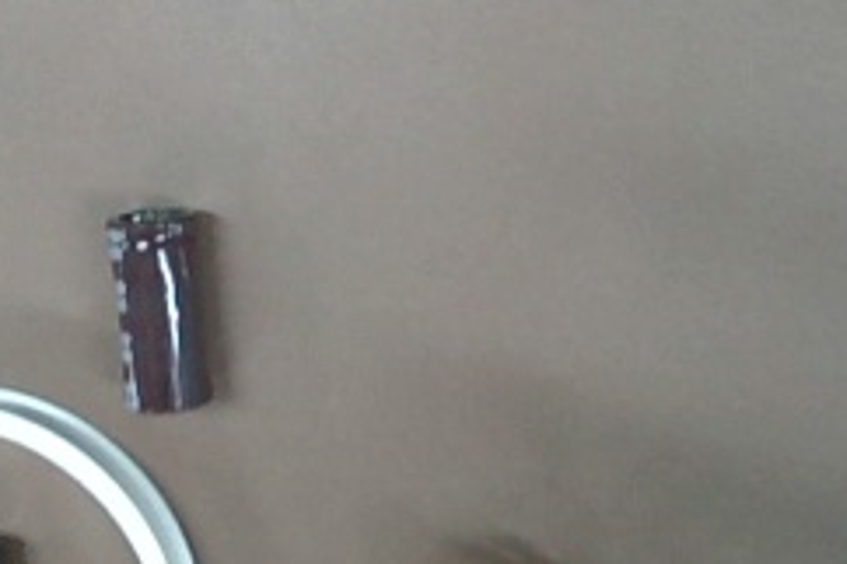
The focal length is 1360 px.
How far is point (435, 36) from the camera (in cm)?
42.5
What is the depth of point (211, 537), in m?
0.456
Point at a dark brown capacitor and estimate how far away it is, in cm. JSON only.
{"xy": [148, 239], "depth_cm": 42.2}
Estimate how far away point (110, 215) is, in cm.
45.0
